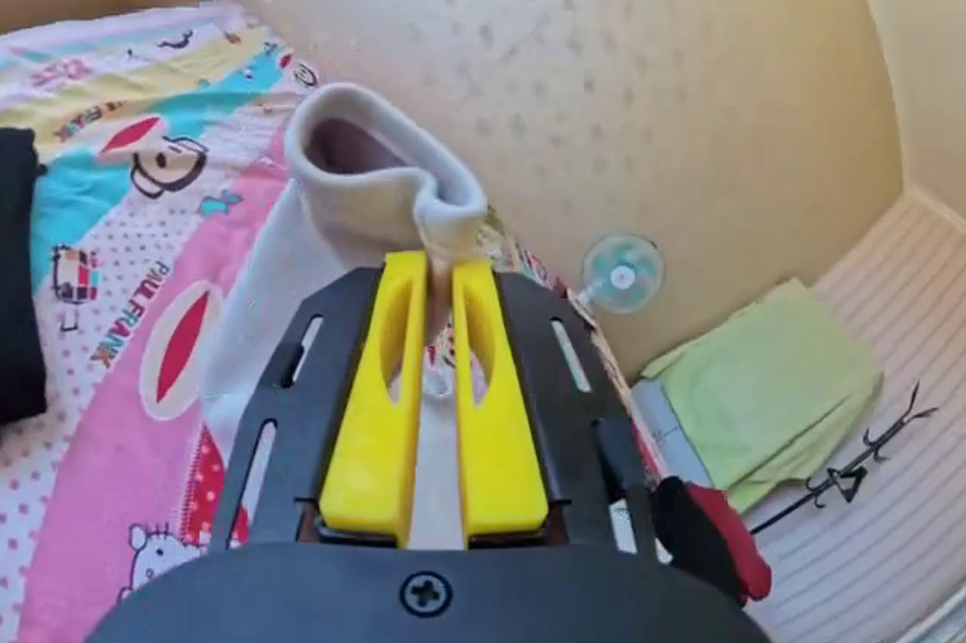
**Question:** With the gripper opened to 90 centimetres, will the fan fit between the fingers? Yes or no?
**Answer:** yes

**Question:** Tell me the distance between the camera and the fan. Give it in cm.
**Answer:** 211 centimetres

